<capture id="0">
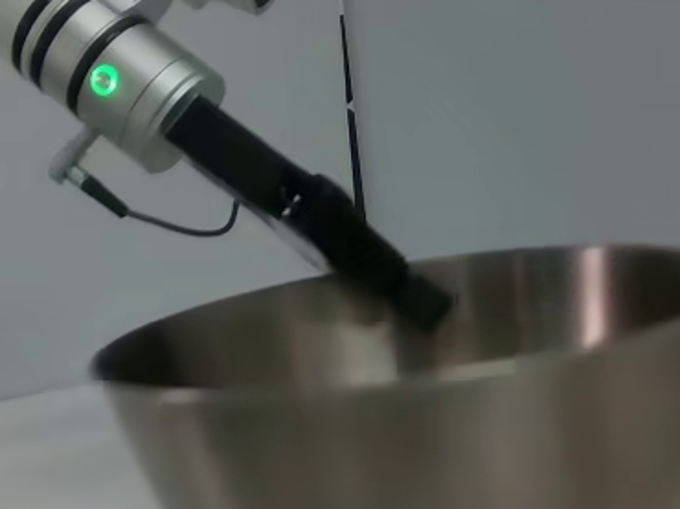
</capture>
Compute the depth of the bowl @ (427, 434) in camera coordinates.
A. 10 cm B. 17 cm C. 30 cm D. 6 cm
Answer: C
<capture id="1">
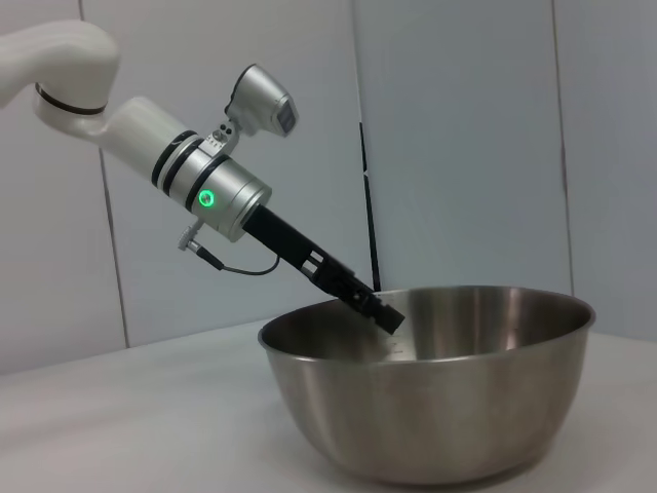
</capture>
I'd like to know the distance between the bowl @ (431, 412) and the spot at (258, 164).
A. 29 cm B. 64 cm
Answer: B
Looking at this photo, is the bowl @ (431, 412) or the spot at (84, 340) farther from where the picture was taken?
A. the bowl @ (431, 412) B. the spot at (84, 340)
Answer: B
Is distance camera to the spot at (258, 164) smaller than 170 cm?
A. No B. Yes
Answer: B
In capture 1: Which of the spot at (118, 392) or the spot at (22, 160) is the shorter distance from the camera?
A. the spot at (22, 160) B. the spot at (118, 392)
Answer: B
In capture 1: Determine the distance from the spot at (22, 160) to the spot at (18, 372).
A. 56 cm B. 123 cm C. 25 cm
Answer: C
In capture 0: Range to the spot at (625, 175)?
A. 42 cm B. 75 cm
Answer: B
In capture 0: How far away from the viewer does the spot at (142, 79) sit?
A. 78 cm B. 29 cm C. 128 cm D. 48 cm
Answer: D
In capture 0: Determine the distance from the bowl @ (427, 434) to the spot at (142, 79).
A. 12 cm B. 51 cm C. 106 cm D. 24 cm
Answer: D
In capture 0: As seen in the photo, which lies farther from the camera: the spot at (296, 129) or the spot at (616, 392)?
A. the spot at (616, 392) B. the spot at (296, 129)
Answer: B
